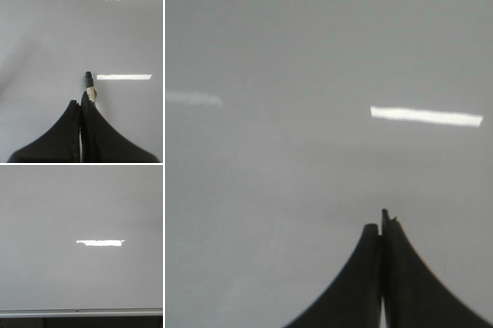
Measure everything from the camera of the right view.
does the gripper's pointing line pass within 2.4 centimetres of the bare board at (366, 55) no
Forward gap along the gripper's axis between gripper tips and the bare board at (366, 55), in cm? 32.9
